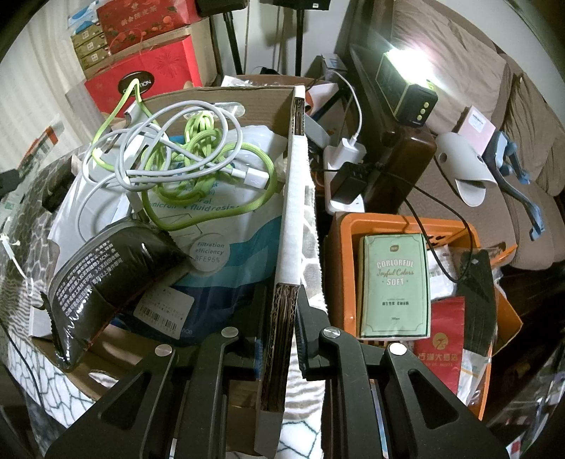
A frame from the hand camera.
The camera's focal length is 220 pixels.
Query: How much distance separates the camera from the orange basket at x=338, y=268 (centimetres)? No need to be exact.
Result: Around 24 cm
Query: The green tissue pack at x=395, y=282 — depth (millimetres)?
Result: Around 213 mm
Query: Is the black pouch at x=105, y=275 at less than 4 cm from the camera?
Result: No
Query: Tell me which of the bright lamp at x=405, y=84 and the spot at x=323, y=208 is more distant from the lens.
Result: The spot at x=323, y=208
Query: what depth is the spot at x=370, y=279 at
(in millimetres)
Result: Around 227 mm
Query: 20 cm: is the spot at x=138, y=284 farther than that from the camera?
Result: No
